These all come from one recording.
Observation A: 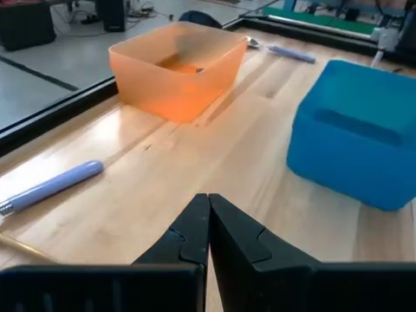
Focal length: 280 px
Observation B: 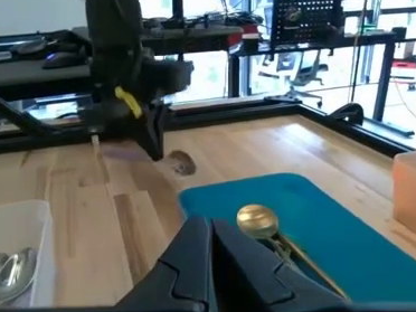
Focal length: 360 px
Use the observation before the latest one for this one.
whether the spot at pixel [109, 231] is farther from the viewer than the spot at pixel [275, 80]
nope
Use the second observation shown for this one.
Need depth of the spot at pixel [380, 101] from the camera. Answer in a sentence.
The spot at pixel [380, 101] appears at a camera distance of 341 cm.
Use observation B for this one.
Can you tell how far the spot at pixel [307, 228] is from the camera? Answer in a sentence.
The photo places the spot at pixel [307, 228] at a depth of 35 cm.
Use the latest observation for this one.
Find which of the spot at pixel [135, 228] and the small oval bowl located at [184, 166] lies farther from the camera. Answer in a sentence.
Checking the spot at pixel [135, 228] against the small oval bowl located at [184, 166], the farther from the camera turns out to be the small oval bowl located at [184, 166].
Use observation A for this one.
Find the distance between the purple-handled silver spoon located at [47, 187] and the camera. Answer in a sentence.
By my estimate, the purple-handled silver spoon located at [47, 187] is 23 cm from the camera.
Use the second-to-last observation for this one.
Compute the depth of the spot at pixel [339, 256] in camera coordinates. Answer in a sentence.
Seen from the camera, the spot at pixel [339, 256] lies at a depth of 23 cm.
